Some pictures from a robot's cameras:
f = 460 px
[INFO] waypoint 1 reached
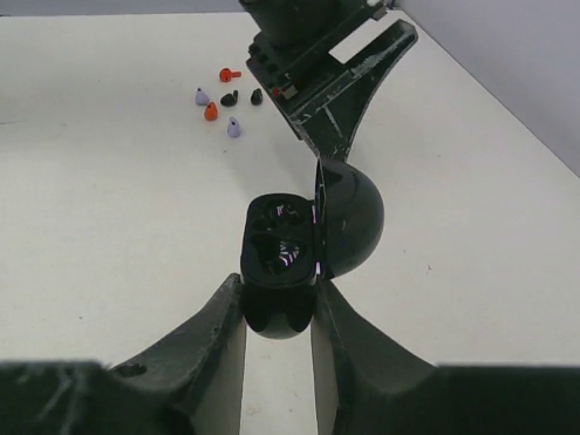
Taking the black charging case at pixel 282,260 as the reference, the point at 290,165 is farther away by 14.2 in.
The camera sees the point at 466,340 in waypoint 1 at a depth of 15.3 in.
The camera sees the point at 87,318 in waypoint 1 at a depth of 13.2 in.
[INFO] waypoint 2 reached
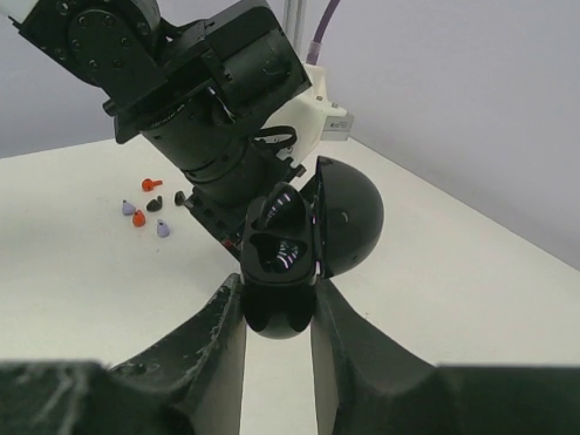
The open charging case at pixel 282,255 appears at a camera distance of 4.6 in.
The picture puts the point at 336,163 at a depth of 5.0 in.
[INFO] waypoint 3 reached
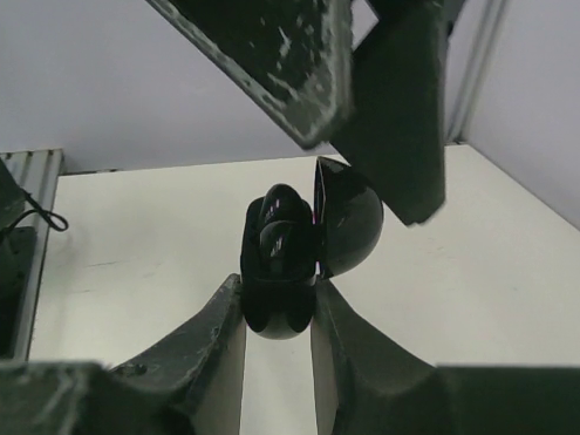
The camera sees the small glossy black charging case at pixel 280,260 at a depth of 4.7 in.
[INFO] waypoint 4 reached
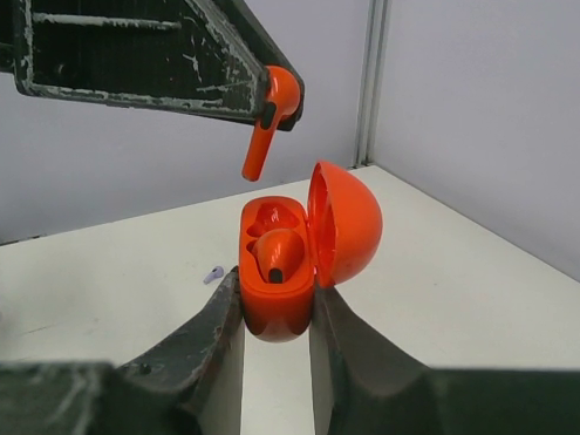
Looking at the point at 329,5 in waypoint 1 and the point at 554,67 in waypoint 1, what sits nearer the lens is the point at 329,5 in waypoint 1.
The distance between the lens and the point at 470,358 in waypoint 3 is 17.6 in.
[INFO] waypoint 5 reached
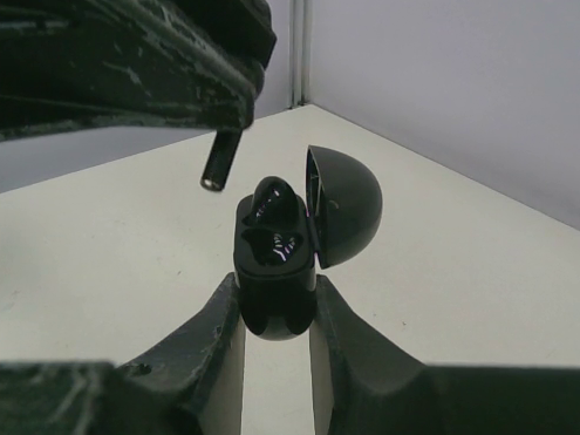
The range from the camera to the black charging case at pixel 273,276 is 4.2 in.
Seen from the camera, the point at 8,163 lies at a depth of 26.8 in.
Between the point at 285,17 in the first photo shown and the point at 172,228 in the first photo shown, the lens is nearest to the point at 285,17 in the first photo shown.
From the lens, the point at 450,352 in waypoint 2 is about 17.0 in away.
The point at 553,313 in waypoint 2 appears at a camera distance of 19.5 in.
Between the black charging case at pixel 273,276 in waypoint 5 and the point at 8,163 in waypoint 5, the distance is 28.2 in.
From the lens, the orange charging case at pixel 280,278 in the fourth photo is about 4.7 in away.
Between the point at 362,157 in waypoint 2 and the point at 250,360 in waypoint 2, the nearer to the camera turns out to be the point at 250,360 in waypoint 2.
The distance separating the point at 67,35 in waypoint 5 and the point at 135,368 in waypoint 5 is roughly 2.2 in.
